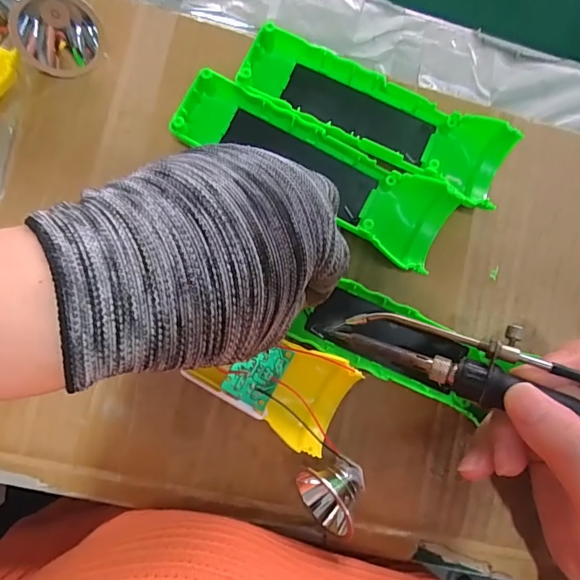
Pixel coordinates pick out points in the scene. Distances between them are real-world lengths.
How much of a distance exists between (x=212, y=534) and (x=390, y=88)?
256 mm

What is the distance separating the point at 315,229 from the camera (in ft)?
0.520

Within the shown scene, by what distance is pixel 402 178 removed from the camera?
247mm

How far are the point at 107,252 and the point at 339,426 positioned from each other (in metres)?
0.174

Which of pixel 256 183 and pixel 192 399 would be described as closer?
pixel 256 183

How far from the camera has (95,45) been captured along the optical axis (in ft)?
0.778

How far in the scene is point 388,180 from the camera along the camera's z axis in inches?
9.65

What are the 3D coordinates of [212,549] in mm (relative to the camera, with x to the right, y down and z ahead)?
(-34, 113, 190)

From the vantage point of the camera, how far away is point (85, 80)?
25.0 centimetres

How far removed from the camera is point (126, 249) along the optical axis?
137 millimetres

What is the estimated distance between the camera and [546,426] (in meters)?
0.183

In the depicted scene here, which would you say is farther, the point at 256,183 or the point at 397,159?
the point at 397,159

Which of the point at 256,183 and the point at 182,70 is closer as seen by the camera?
the point at 256,183

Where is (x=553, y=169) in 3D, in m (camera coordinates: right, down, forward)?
(0.171, -0.078, 0.282)

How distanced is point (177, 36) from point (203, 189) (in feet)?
0.528

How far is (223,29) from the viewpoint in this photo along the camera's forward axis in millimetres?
264

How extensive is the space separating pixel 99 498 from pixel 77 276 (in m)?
0.170

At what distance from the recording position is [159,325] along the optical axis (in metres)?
0.136

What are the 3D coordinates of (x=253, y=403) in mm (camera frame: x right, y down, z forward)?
(-19, 59, 225)

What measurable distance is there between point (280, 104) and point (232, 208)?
12.4 cm

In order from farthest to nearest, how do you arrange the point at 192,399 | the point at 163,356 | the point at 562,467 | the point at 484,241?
the point at 484,241, the point at 192,399, the point at 562,467, the point at 163,356

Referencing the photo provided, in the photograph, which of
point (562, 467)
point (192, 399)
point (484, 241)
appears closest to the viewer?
point (562, 467)

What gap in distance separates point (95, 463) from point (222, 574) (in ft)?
0.338
